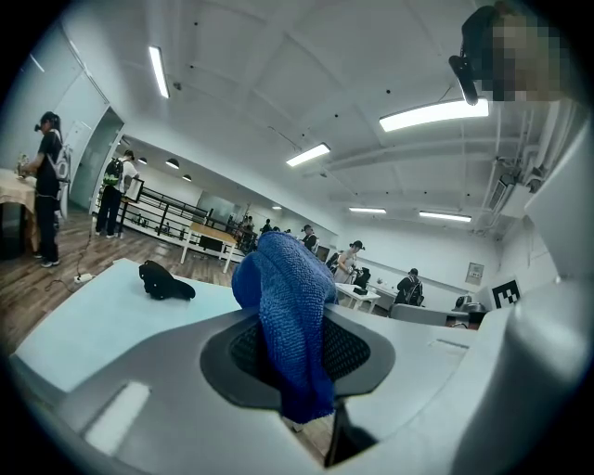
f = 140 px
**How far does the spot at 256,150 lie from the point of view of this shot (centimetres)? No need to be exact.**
362 centimetres.

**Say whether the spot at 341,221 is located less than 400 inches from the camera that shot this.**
Yes.

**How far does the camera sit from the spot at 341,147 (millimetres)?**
2866 millimetres.

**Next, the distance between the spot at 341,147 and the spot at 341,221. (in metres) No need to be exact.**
3.80 metres.

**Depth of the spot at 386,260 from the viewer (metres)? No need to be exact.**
4.44 metres.

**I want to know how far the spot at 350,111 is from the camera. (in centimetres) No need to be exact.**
193 centimetres.

